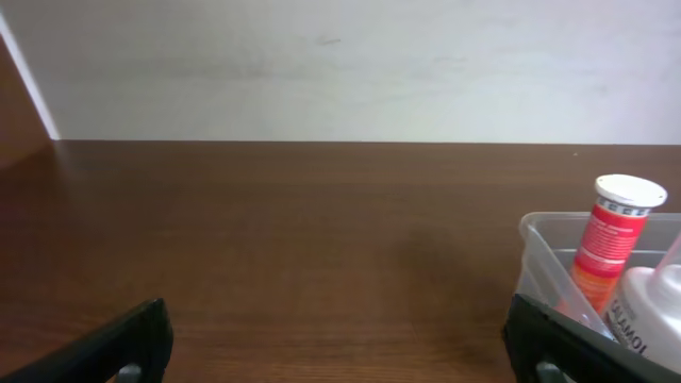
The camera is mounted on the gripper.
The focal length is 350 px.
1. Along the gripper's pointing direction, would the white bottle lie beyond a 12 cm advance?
No
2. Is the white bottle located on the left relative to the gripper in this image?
No
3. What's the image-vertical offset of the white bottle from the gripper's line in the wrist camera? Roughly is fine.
7 cm down
